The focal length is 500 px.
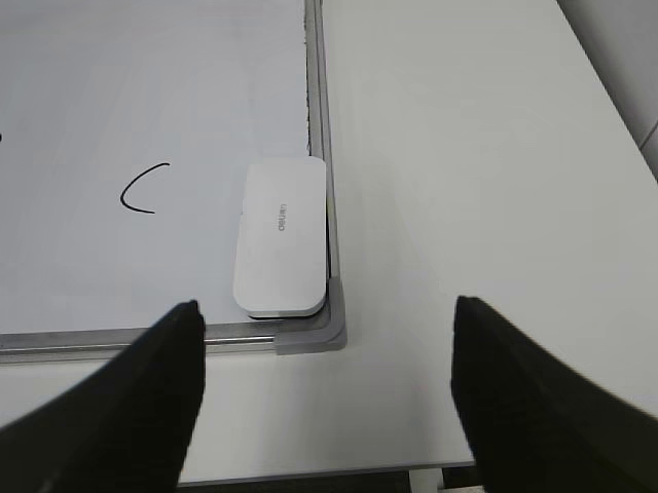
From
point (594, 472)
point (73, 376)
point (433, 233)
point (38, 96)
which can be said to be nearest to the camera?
point (594, 472)

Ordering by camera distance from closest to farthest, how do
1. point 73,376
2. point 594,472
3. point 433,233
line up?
point 594,472 → point 73,376 → point 433,233

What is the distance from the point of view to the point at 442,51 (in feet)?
1.728

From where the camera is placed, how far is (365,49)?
531mm

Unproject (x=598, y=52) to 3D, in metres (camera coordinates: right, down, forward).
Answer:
(0.281, -0.184, 0.535)

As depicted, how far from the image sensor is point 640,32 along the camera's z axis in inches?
18.67

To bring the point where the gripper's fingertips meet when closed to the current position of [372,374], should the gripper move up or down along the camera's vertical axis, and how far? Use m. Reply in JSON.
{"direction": "down", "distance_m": 0.069}

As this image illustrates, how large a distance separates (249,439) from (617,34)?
1.660 feet

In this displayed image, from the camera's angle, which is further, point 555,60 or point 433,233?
point 555,60

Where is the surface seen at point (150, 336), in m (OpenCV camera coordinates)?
(-0.035, 0.021, 0.099)

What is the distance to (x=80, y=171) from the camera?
0.427 m

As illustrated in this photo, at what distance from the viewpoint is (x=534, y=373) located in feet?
0.276

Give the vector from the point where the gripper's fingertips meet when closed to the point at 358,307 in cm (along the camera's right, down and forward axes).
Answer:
(2.0, 3.1, 23.2)

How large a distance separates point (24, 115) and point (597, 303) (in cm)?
50.8

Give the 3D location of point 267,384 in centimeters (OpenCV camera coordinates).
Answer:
(-4.1, 10.0, 32.3)

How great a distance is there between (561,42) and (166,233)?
442mm

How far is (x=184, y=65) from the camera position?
1.673 ft

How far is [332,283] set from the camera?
34.9 cm

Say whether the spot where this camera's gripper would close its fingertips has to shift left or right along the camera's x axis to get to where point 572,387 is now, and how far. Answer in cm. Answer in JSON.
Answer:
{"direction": "right", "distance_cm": 3.9}

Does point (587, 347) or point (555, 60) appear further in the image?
point (555, 60)

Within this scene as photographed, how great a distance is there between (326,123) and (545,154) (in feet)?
0.632

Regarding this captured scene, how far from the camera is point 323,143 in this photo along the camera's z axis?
1.447 ft

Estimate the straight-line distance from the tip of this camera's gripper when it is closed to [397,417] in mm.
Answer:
213

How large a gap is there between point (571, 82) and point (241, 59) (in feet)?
1.071

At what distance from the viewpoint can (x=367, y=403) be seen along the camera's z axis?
31.5 cm

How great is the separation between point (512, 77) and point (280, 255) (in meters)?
0.313
